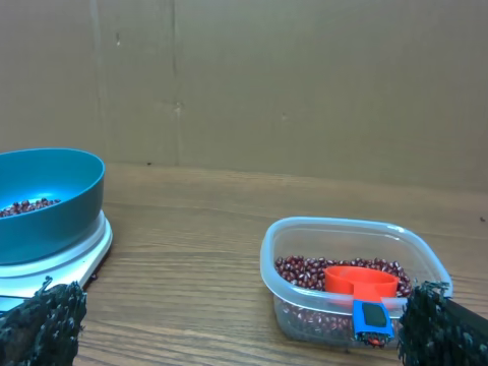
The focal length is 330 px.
**Robot: what's my move to the tub at (x=307, y=318) in my own frame, on all axes (centimetres)?**
5.0 to the right / 14.8 down / 13.2 forward

**Must the jaws be moved left so they line up with the bowl at (x=14, y=203)?**
Yep.

**How much approach distance remains between the fingertips and the bowl at (x=14, y=203) (centimetres)?**
27.7

